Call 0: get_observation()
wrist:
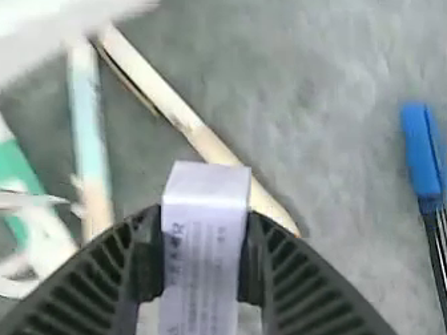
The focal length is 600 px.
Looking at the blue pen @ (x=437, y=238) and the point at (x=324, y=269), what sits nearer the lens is the point at (x=324, y=269).
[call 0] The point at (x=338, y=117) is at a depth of 10.9 inches.
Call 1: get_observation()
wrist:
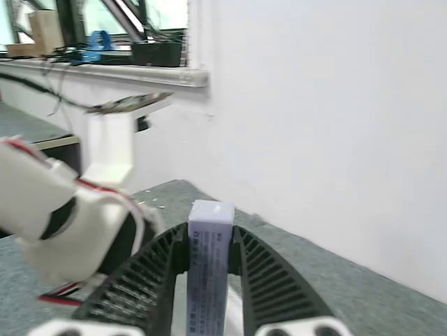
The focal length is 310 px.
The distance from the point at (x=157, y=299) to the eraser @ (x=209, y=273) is 1.6 inches.
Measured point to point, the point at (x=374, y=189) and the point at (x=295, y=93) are 7.7 inches apart.
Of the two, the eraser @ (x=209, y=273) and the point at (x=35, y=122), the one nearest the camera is the eraser @ (x=209, y=273).
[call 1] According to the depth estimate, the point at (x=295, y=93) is 20.5 inches from the camera.
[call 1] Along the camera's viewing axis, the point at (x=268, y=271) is 3.8 inches out.
